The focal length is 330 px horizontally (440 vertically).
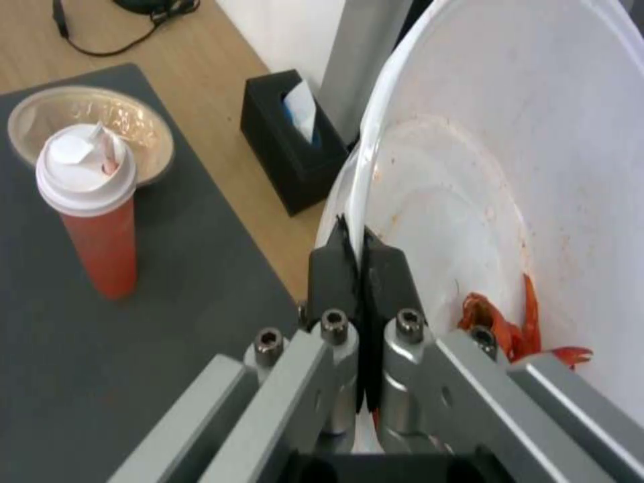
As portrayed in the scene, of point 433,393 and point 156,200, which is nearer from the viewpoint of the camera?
point 433,393

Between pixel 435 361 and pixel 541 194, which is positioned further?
pixel 541 194

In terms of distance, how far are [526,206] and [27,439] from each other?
54.3cm

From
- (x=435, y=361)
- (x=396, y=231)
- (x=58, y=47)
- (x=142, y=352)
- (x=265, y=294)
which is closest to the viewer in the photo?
(x=435, y=361)

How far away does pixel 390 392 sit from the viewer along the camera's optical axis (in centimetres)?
9.1

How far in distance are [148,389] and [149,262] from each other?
5.86 inches

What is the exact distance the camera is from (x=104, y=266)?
1.332 feet

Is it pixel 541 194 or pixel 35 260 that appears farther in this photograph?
pixel 35 260

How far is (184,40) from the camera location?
756 millimetres

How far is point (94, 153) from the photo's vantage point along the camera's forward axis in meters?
0.32

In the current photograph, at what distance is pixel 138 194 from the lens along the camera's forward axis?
552 mm

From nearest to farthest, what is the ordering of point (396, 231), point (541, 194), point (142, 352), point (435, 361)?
point (435, 361) < point (396, 231) < point (541, 194) < point (142, 352)

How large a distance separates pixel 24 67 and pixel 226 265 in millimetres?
456

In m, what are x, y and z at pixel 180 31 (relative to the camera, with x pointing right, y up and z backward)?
(-0.336, 0.372, -0.764)

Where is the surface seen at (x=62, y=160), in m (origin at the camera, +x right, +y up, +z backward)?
(-0.263, 0.061, -0.325)

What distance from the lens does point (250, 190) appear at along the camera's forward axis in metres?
0.64

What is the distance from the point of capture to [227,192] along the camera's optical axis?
61.7cm

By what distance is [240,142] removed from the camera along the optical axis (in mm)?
682

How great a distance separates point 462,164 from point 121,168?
0.33 meters

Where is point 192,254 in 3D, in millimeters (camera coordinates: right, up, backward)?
(-216, -17, -539)

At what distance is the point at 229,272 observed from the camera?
54.7cm

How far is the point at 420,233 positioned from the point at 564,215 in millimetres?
100

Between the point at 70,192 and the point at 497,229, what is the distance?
0.38 m
